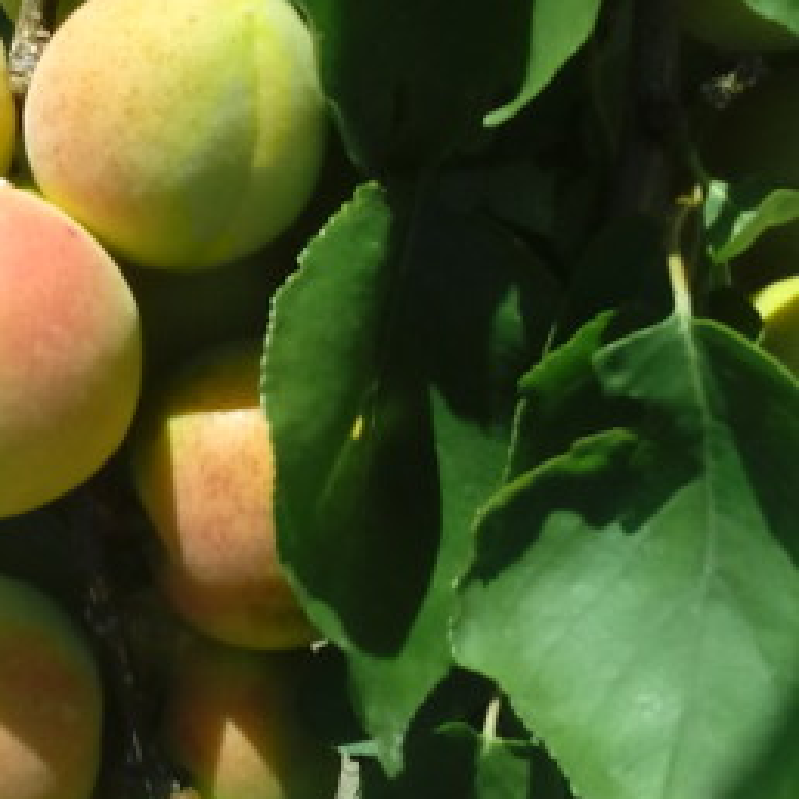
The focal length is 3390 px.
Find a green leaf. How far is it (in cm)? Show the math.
Pixel: (394, 422)
Edges: (376, 738), (419, 193)
Size in pixels = √((419 − 376)² + (738 − 193)²) = 547 px
Actual size ≈ 7.1 cm
Depth = focal length × actual size / size in pixels = 3390 × 7.1 / 547 = 44.0 cm
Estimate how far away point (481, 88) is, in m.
0.43
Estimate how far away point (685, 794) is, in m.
0.41
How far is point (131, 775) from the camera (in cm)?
48.8
